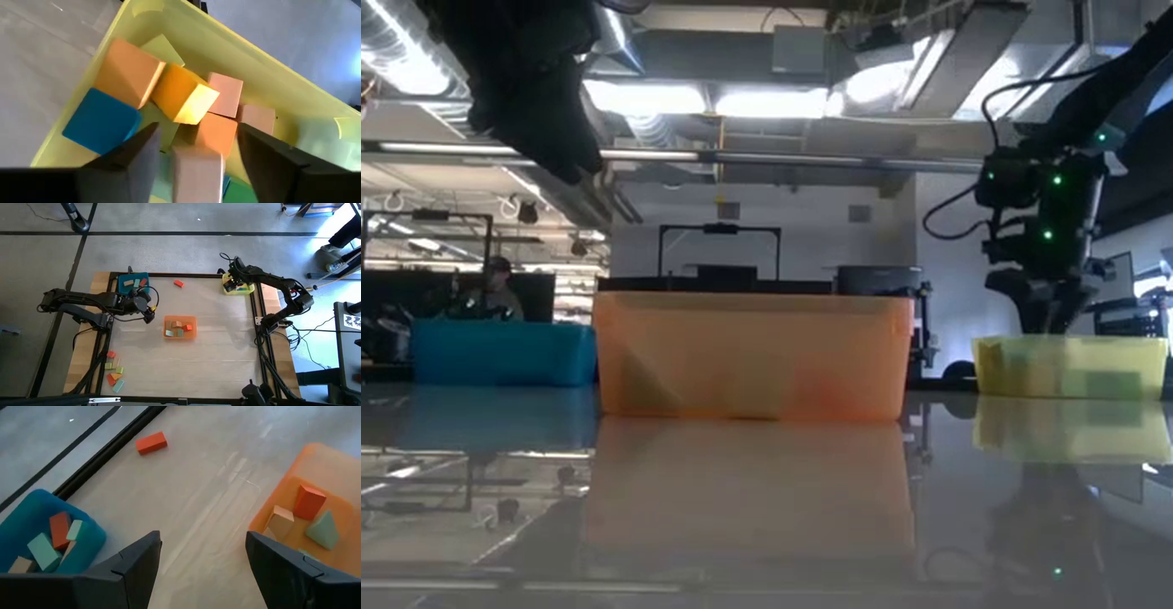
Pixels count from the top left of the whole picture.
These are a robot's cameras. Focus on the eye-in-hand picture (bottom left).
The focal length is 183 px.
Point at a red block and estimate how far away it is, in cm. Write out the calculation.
Location: (310, 501)
Endpoints: (302, 518), (314, 489)
Span in pixels = √((314 - 302)² + (518 - 489)²) = 31 px
Real span ≈ 4.8 cm
Distance = focal length · real span / span in pixels = 183 · 4.8 / 31 = 28.3 cm
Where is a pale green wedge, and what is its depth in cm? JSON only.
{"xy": [323, 530], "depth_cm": 25.0}
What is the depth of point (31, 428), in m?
1.74
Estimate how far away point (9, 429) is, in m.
1.77
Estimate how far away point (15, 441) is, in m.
1.69
